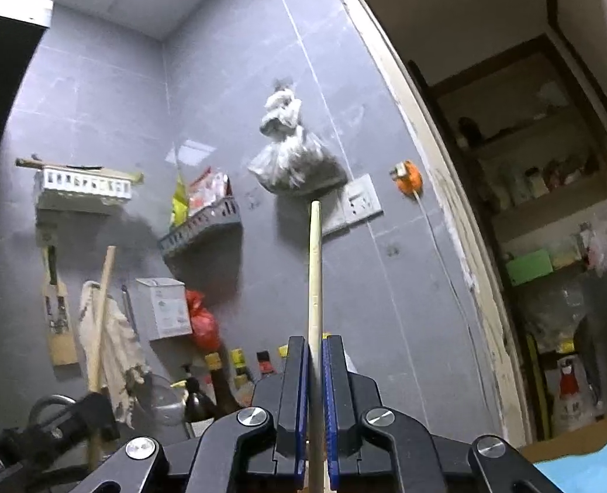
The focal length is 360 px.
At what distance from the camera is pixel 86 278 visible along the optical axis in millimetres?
786

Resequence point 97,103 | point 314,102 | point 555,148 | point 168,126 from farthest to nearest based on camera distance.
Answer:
point 555,148, point 168,126, point 97,103, point 314,102

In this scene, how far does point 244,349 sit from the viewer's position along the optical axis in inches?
37.59

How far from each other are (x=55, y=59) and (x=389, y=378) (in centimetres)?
135.8

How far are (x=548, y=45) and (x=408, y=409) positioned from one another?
6.625 ft

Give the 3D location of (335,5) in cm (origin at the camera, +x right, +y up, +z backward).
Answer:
(8.6, 66.2, -82.6)

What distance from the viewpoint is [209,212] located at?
888mm

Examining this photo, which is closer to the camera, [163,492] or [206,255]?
[163,492]

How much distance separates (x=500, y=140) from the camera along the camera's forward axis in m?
1.681

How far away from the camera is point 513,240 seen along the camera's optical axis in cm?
170.0

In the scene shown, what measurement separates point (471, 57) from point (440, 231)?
1646 mm

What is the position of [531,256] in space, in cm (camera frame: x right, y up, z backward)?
(111.1, -4.4, -150.0)

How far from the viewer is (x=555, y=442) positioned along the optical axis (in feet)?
1.105

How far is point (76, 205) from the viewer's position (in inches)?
30.77

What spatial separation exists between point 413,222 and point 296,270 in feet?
0.999

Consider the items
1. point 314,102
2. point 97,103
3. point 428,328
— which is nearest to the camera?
point 428,328

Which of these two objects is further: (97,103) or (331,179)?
(97,103)

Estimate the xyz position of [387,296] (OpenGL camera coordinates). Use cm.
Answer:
(17.5, -10.4, -73.2)

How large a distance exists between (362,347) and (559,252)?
140.8 centimetres

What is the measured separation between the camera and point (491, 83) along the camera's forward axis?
1729 mm

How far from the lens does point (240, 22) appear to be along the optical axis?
1035mm

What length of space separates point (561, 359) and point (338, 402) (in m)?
1.807

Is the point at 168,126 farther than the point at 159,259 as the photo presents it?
Yes
